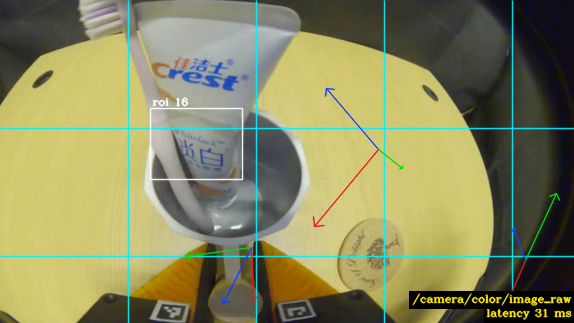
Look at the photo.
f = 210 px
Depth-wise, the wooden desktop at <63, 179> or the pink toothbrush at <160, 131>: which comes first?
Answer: Of the wooden desktop at <63, 179> and the pink toothbrush at <160, 131>, nearest the camera position is the pink toothbrush.
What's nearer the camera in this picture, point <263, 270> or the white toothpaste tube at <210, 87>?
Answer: Of point <263, 270> and the white toothpaste tube at <210, 87>, the shallower in depth is the white toothpaste tube at <210, 87>.
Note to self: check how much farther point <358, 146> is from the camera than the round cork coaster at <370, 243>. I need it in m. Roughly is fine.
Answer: Behind the round cork coaster at <370, 243>, at a greater camera distance, sits point <358, 146>, by 0.06 meters.
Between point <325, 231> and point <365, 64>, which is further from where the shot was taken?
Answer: Depth comparison of point <365, 64> and point <325, 231>: the farther is point <365, 64>.
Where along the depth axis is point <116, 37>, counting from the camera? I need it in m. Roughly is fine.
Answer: Point <116, 37> is at a depth of 0.27 meters.
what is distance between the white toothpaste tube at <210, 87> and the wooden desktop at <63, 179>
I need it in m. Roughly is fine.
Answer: A straight line from the white toothpaste tube at <210, 87> to the wooden desktop at <63, 179> would be 0.24 meters long.
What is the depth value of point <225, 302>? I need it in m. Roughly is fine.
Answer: From the look of it, point <225, 302> is 0.07 meters from the camera.
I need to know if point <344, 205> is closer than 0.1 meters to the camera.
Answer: Nope
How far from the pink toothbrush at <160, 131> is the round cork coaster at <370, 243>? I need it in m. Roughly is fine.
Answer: Going straight from the round cork coaster at <370, 243> to the pink toothbrush at <160, 131> covers 0.24 meters.
